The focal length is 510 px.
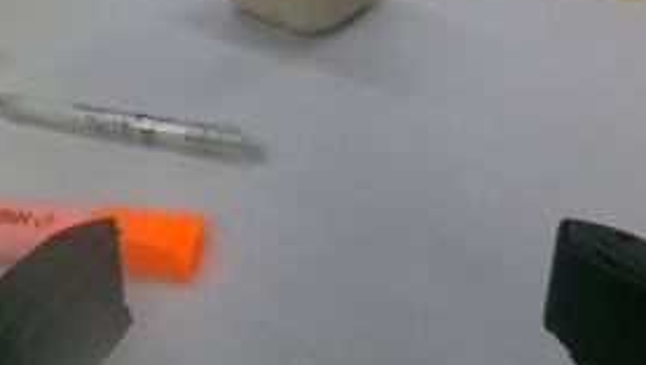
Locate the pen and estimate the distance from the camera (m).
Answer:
(125, 125), 0.229 m

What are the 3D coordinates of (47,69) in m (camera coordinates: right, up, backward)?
(-0.153, 0.063, -0.276)

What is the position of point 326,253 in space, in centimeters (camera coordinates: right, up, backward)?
(0.1, -2.7, -19.0)

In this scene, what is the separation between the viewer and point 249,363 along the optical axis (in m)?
0.159

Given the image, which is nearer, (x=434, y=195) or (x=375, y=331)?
(x=375, y=331)

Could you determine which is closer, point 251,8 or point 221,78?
point 221,78

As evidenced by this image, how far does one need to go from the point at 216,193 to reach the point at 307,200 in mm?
38

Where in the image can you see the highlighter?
(45, 235)

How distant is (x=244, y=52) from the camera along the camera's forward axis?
0.939 feet

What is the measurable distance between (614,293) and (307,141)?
16.7 centimetres

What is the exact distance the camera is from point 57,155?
0.741ft

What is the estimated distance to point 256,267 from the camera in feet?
0.605

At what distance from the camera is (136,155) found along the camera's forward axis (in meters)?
0.226

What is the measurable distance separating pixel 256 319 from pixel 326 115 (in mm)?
113

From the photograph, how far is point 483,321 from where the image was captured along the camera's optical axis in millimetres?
171

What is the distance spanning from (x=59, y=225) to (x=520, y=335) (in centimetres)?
16.3

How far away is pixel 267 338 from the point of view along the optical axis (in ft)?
0.542

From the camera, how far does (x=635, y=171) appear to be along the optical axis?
223mm

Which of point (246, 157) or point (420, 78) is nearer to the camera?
point (246, 157)
